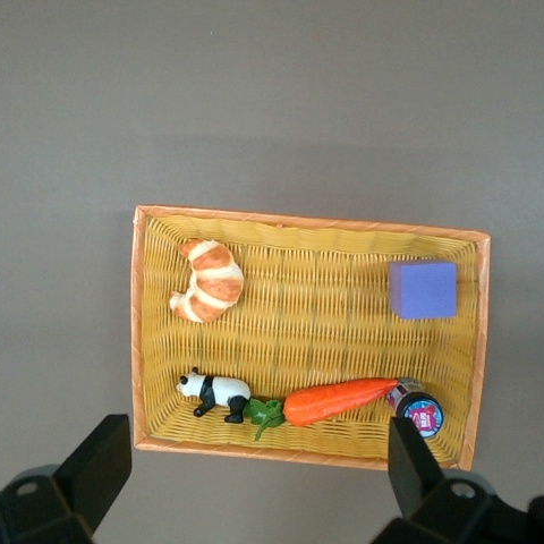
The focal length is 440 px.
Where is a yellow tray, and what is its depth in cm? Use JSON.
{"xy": [312, 223], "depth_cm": 48.3}
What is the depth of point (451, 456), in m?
0.514
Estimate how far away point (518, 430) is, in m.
0.566
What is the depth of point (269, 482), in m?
0.580
